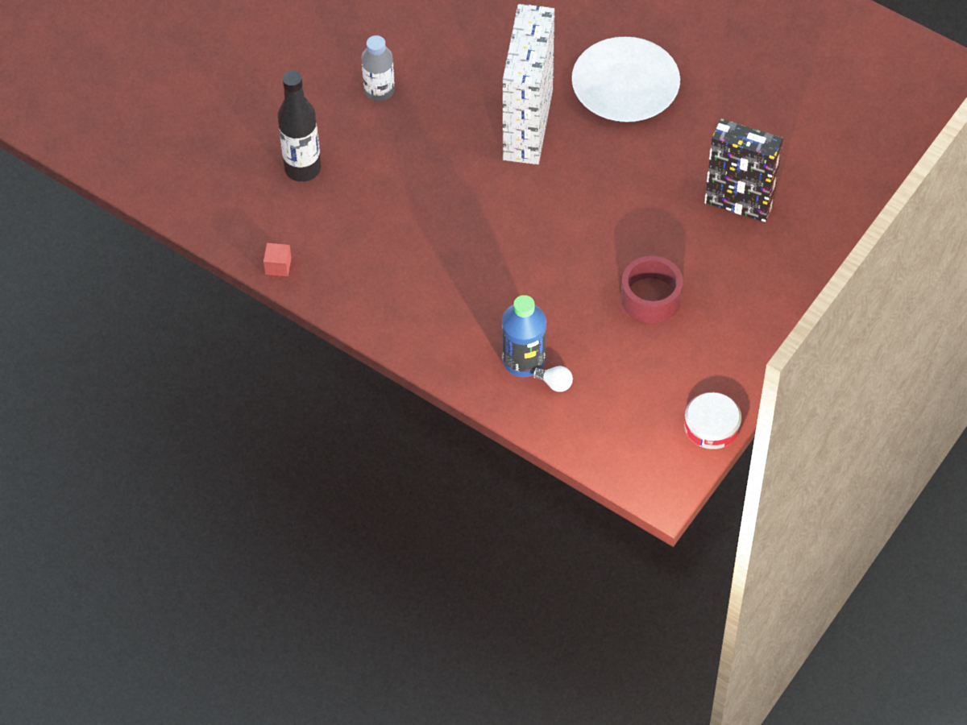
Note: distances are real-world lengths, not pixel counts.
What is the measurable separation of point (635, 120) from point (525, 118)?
0.700 feet

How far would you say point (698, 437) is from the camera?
381.1 centimetres

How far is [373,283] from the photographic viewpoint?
399.7 cm

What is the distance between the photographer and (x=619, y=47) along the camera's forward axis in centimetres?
422.7

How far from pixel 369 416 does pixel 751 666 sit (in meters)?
1.048

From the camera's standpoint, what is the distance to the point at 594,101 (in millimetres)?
4176

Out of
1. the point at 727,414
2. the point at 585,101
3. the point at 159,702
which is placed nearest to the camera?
the point at 727,414

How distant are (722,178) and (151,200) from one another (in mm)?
921

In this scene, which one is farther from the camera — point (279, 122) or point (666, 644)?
point (666, 644)

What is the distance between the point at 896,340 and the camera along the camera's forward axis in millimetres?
3761

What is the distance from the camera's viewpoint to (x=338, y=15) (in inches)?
168.96

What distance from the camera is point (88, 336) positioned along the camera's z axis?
16.128 ft

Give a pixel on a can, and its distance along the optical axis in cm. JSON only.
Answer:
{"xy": [712, 420], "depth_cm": 381.5}

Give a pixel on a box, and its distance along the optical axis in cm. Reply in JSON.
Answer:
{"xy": [528, 84], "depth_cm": 394.6}

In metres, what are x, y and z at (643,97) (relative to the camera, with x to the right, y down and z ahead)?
(0.265, -0.438, 4.185)

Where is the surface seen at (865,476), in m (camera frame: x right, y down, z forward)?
(0.623, 0.186, 4.119)

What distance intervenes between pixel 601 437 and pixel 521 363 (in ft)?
0.550

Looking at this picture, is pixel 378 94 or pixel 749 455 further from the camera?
pixel 749 455

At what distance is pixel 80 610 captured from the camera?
4599 mm
